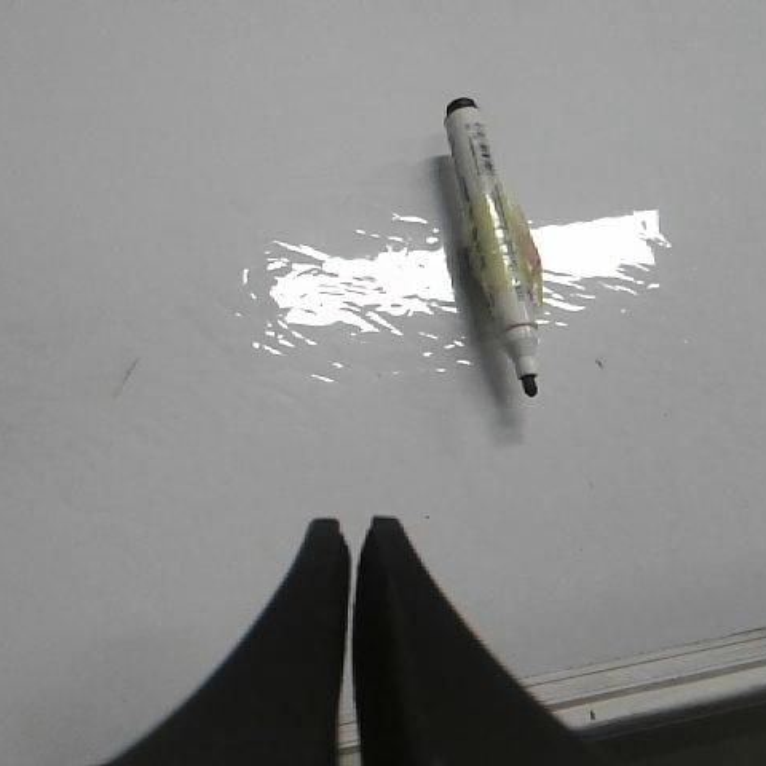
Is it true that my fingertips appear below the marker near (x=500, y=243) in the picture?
Yes.

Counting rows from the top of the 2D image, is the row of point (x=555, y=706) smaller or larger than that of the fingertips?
The row number is larger for point (x=555, y=706).

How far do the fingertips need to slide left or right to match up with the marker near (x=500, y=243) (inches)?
Around 2.3 inches right.

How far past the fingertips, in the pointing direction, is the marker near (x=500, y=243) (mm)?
Roughly 194 millimeters ahead of the tips.

